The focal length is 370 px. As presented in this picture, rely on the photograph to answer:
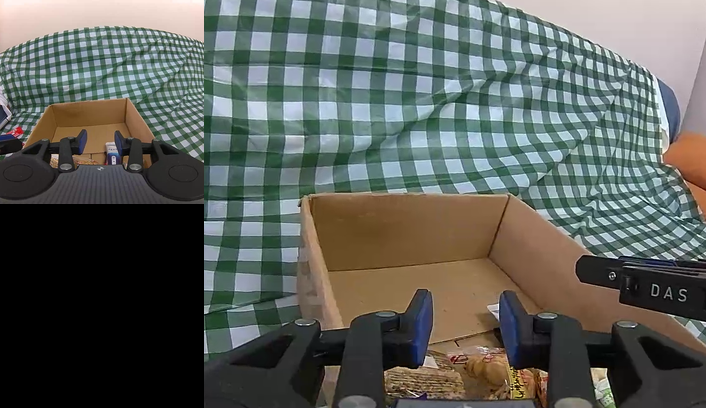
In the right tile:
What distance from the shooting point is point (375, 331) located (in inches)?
3.49

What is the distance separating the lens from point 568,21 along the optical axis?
97.8 cm

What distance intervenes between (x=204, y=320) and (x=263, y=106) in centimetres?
33.8

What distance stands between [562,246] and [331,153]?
1.281 feet

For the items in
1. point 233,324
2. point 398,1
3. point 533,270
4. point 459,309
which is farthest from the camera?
point 398,1

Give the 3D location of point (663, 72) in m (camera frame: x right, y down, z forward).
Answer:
(0.967, -0.621, 1.433)

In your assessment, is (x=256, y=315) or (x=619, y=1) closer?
(x=256, y=315)

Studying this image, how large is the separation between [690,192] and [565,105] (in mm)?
574

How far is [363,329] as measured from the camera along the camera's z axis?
90mm

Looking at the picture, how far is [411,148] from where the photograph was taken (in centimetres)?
67.2

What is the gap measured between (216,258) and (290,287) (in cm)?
11.4

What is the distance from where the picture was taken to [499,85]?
2.514 feet

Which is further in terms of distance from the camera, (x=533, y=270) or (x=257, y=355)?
(x=533, y=270)

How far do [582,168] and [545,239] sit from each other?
555 mm

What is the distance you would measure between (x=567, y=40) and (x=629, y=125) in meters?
0.389

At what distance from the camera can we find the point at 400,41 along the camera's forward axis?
0.623 m

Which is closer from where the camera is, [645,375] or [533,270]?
[645,375]

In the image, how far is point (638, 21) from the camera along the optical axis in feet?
3.873

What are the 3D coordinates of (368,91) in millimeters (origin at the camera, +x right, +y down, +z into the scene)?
(-152, -197, 613)

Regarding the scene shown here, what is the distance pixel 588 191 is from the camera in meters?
0.929

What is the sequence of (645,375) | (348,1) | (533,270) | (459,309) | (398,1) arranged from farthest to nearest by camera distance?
(398,1), (348,1), (533,270), (459,309), (645,375)

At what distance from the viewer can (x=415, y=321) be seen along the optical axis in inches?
4.16

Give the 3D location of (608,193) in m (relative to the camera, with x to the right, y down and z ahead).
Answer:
(0.438, -0.032, 0.994)
